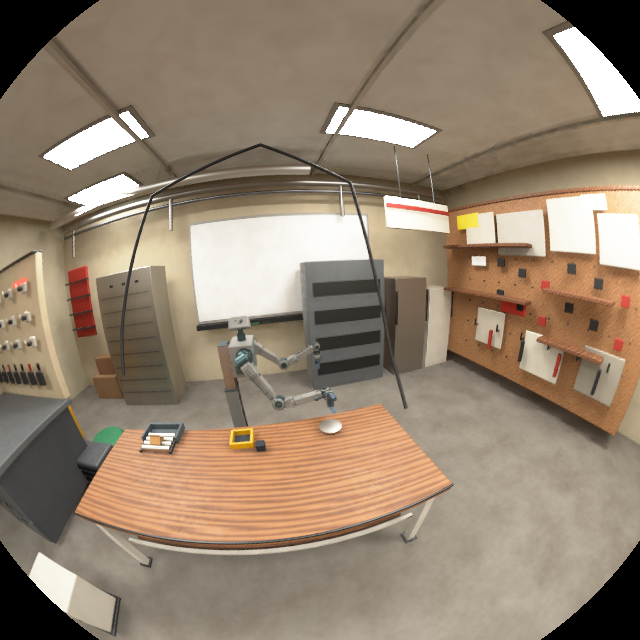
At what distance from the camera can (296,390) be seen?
3.578 meters

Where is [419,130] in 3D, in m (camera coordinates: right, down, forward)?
(1.194, -2.274, 1.982)

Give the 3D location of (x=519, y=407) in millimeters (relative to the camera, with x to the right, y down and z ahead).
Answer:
(2811, 1233, 2290)

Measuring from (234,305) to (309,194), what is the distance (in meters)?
2.293

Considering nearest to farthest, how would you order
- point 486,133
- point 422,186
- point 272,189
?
point 486,133, point 272,189, point 422,186

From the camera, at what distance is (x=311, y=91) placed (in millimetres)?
1422

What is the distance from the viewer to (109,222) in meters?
2.609

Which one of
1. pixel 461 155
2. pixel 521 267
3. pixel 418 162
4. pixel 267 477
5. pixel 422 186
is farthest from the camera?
pixel 422 186

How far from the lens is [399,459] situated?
116.7 cm

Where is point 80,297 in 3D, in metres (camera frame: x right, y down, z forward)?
(-4.163, -0.391, 2.529)

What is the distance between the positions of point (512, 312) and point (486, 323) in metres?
0.543

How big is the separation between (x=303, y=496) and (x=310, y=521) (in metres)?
0.164

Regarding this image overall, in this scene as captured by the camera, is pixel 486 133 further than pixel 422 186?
No

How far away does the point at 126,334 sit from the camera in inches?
105.01

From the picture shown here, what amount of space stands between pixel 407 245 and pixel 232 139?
362.7cm

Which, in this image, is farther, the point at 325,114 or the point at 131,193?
the point at 131,193

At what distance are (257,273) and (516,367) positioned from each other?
424.8cm

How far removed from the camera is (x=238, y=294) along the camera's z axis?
361.3cm

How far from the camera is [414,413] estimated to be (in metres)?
2.726

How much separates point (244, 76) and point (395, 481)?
3.041 metres

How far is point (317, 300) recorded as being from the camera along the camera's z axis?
327.8 centimetres

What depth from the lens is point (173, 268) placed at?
134.13 inches
